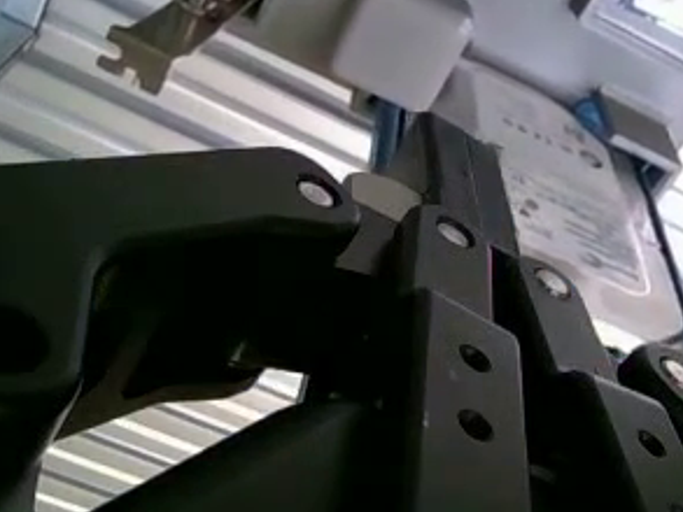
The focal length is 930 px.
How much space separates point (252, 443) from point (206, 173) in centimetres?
3.7

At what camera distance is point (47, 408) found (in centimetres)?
7.1

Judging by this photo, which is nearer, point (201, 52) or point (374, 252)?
point (374, 252)

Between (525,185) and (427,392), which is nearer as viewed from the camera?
(427,392)

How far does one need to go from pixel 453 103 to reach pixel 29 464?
262 mm

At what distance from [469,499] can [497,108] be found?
276mm

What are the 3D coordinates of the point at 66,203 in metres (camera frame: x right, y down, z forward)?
(-0.026, -0.005, 0.090)

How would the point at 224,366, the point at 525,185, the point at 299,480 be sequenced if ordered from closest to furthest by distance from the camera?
the point at 299,480 → the point at 224,366 → the point at 525,185

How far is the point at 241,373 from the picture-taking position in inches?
4.26

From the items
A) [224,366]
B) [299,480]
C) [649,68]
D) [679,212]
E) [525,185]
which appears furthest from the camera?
[679,212]

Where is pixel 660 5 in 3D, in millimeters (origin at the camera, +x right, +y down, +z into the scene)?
(120, -94, 333)

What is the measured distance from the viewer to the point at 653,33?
0.342 m

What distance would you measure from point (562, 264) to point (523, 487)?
20.2cm

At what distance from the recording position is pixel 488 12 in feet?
1.154

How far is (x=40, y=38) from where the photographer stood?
14.96 inches

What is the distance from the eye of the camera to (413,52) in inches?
8.65

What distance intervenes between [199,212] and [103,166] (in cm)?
1.1

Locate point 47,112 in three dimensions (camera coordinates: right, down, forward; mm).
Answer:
(-125, -61, 399)

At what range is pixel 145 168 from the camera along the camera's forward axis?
0.102m

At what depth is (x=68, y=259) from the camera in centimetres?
8.3

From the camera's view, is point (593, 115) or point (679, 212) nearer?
point (593, 115)

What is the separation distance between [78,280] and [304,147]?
324 millimetres

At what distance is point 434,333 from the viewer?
0.092m
